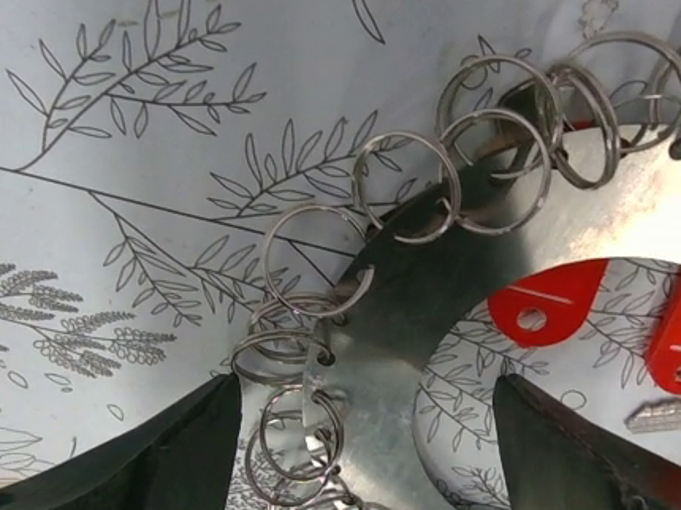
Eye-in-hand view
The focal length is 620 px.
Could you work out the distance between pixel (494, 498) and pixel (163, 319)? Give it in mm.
99 millimetres.
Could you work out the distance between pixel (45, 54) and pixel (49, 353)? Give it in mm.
69 millimetres.
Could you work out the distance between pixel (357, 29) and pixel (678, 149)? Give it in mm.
65 millimetres.
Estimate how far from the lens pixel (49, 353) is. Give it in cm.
15.2 centimetres.
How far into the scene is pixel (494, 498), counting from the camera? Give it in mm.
162 millimetres.
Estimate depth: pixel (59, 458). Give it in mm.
165 millimetres.
